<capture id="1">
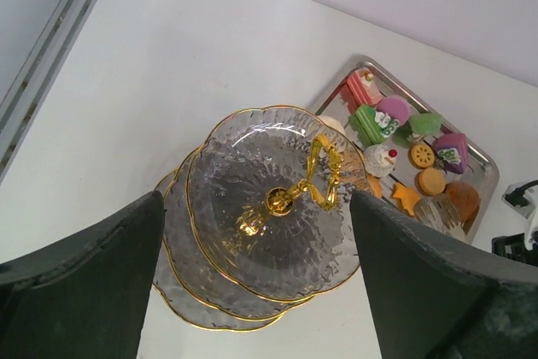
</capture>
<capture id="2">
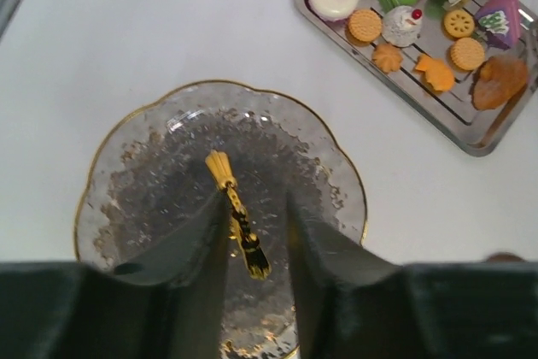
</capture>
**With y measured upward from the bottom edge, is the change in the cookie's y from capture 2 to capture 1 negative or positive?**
negative

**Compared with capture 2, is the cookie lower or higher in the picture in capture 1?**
lower

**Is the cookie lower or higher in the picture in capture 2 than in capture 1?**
higher

